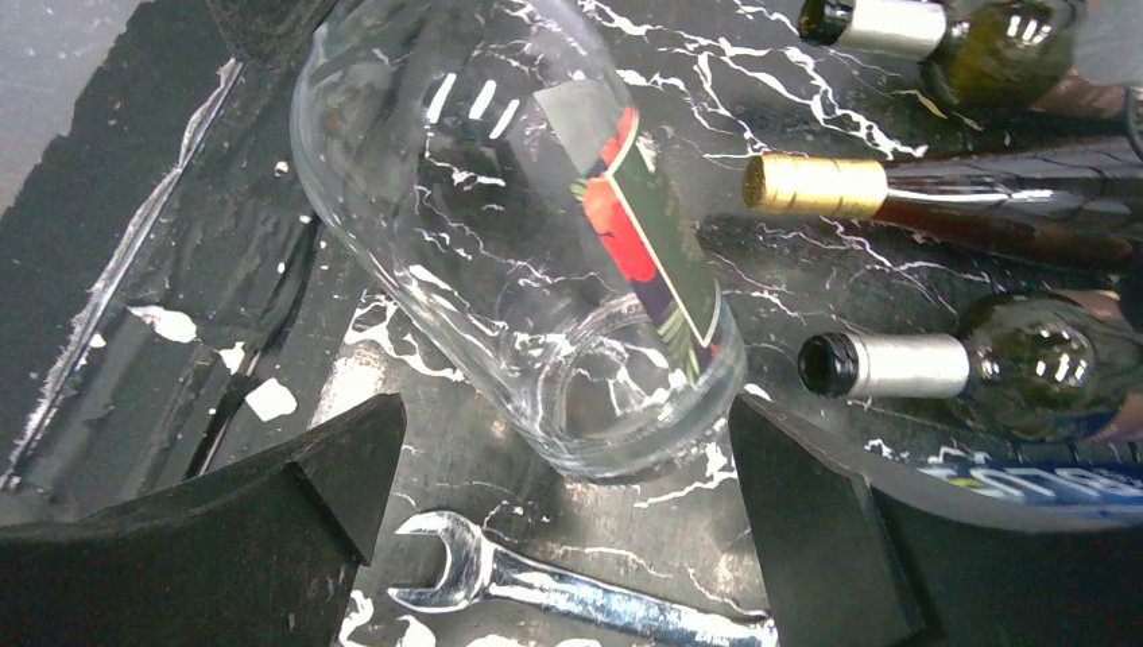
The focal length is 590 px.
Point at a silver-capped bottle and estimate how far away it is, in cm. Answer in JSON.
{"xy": [883, 364], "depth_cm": 24.8}
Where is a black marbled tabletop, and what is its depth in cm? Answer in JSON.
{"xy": [175, 270], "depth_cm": 26.9}
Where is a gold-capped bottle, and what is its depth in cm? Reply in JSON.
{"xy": [809, 185], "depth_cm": 28.2}
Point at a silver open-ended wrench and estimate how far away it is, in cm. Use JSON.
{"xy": [580, 593], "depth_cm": 26.9}
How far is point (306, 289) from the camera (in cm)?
28.2
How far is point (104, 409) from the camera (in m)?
0.25
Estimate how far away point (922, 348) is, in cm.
25.6
